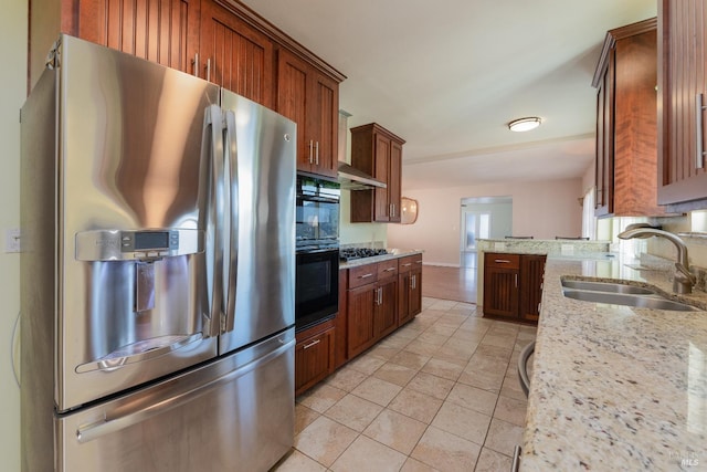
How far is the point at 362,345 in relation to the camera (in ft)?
8.70

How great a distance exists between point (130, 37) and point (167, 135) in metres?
0.63

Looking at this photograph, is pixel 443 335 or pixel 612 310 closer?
pixel 612 310

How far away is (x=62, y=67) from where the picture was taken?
0.80 m

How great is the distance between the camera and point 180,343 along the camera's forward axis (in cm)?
103

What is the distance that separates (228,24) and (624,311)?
7.42ft

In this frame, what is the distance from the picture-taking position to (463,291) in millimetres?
5512

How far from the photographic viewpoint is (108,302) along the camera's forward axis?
865mm

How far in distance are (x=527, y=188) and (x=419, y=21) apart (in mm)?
7306

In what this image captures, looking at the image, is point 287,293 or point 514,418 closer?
point 287,293

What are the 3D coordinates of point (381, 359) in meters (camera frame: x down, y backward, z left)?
(1.11, -2.63, -0.25)

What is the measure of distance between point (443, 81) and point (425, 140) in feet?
5.74

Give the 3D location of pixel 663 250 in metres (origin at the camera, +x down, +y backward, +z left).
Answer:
(0.10, -2.08, -2.21)

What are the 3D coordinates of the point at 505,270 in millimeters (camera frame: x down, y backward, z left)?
(447, -3818, -1983)

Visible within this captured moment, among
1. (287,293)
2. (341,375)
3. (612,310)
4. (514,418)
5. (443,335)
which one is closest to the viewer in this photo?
(612,310)

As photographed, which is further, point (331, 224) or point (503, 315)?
point (503, 315)

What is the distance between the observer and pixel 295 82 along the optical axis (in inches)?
79.6

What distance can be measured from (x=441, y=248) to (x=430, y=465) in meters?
7.83

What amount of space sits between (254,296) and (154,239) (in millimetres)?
482

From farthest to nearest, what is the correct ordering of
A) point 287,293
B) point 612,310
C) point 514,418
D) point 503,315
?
1. point 503,315
2. point 514,418
3. point 287,293
4. point 612,310

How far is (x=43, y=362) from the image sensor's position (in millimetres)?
943

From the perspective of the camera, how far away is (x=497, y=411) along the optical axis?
189cm

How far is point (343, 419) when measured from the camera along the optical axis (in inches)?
71.7
